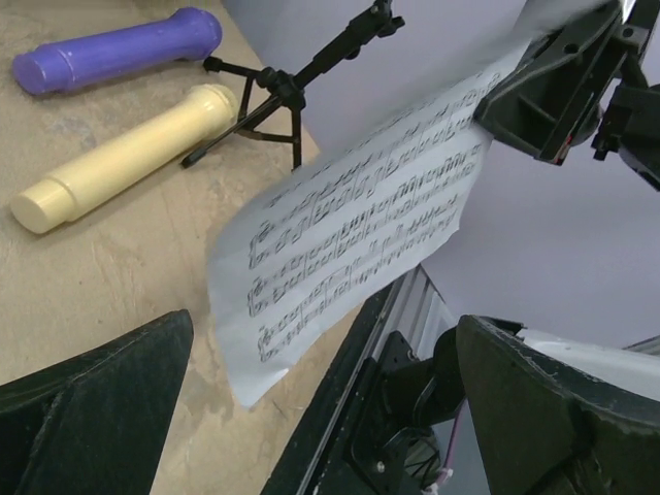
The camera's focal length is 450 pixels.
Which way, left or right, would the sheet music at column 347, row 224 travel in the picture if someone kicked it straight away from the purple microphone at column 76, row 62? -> right
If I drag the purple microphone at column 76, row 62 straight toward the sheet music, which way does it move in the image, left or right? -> right
